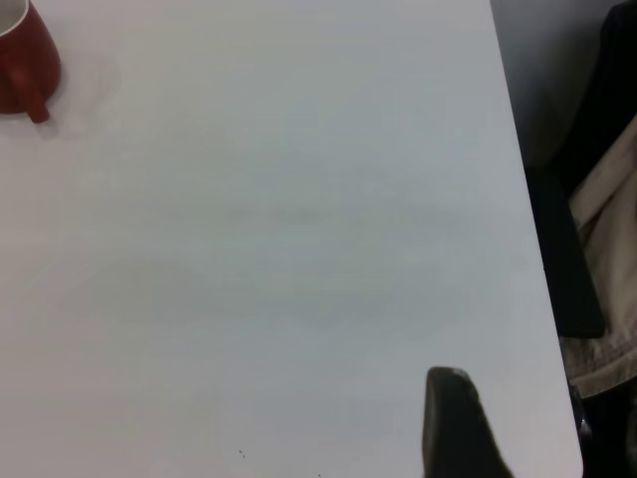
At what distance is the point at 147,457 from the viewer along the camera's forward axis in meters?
0.434

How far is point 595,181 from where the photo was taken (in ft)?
2.832

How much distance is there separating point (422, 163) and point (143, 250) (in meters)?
0.271

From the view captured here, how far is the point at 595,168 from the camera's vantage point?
872 mm

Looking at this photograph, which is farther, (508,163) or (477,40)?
(477,40)

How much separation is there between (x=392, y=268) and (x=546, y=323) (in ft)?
0.441

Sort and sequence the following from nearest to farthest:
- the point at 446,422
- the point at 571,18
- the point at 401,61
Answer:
1. the point at 446,422
2. the point at 401,61
3. the point at 571,18

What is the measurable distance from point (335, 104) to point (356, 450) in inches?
13.30

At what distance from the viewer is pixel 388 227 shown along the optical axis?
544 millimetres

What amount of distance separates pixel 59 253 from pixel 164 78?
0.214 meters

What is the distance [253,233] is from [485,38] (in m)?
0.356

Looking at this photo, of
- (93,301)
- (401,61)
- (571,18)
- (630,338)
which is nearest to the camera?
(93,301)

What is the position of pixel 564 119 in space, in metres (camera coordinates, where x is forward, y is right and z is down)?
(1.083, 0.446, -0.220)

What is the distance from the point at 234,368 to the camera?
0.470m

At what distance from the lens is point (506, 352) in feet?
1.613

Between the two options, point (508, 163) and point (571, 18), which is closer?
point (508, 163)

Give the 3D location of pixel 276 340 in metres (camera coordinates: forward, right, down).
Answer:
(0.484, -0.030, 0.077)

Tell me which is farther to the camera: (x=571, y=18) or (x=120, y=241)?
(x=571, y=18)

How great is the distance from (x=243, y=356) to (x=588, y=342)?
515 mm

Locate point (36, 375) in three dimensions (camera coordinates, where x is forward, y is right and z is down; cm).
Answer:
(45.8, -20.8, 9.9)

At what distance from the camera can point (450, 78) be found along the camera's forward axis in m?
0.641

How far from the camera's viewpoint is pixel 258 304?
499mm

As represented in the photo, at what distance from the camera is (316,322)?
1.622ft
